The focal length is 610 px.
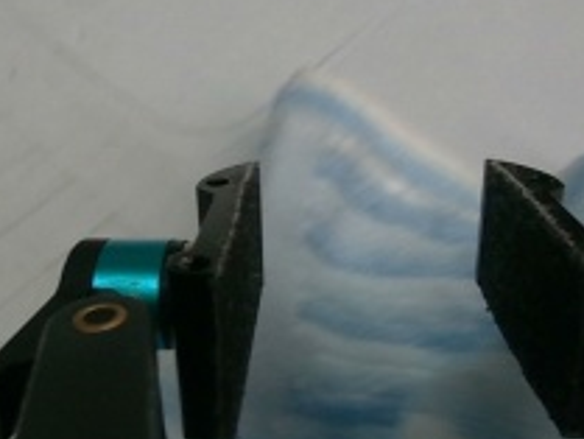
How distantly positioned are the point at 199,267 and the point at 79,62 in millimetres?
180

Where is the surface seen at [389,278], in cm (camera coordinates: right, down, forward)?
(3.1, 1.8, 19.3)

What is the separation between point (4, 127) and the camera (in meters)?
0.215

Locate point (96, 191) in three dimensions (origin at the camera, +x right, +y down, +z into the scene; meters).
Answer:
(-0.065, -0.009, 0.203)

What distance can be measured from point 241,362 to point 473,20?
0.215 metres

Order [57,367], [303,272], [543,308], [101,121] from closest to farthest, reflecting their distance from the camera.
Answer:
[57,367] → [543,308] → [303,272] → [101,121]

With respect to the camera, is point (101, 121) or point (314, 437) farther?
point (101, 121)

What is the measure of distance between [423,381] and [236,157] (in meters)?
0.096

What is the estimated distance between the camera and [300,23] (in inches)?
9.80

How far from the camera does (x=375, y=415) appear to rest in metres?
0.172

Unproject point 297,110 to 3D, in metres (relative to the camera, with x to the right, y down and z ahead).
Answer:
(0.002, -0.041, 0.225)

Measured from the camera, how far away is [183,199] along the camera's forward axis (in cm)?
20.3

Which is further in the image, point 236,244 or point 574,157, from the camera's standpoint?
point 574,157

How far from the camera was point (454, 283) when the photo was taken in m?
0.193

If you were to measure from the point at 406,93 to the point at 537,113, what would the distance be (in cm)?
5.2

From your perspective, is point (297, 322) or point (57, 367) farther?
point (297, 322)

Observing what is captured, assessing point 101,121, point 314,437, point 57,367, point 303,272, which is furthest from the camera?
point 101,121

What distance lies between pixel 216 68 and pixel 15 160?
0.261 ft

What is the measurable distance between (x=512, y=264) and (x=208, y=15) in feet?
0.630

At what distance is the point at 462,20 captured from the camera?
25.6cm

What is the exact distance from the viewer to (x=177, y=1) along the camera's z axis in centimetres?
25.2

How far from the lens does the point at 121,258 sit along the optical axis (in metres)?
0.082

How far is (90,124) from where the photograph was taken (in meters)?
0.217
